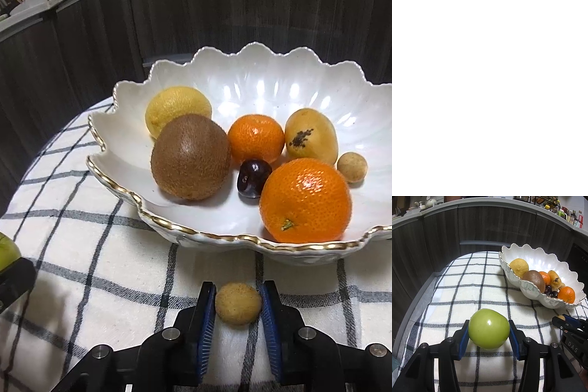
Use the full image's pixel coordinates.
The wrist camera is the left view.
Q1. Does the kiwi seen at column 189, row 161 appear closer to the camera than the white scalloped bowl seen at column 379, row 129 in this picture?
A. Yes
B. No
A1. A.

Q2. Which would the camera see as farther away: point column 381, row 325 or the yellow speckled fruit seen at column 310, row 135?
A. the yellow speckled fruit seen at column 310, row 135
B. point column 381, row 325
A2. A.

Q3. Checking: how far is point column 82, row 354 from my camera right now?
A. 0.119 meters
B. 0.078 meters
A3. A.

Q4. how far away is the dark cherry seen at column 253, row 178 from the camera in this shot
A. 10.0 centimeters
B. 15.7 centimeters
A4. B.

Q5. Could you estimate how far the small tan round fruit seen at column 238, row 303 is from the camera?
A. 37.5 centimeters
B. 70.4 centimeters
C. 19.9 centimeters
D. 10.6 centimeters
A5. D.

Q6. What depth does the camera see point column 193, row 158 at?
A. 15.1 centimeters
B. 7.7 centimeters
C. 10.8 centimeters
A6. A.

